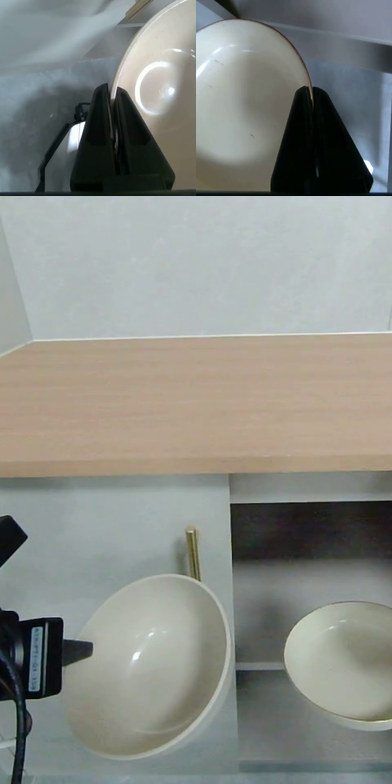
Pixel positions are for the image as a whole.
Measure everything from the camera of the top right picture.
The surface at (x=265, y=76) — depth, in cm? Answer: approx. 16.4 cm
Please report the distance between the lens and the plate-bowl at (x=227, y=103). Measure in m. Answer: approx. 0.175 m
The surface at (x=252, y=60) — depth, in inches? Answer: approx. 6.6 in
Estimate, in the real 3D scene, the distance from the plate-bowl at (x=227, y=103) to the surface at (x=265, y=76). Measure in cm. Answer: approx. 4.7 cm
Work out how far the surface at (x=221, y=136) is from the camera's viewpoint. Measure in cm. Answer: approx. 17.2 cm
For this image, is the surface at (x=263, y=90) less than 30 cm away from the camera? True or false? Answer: true
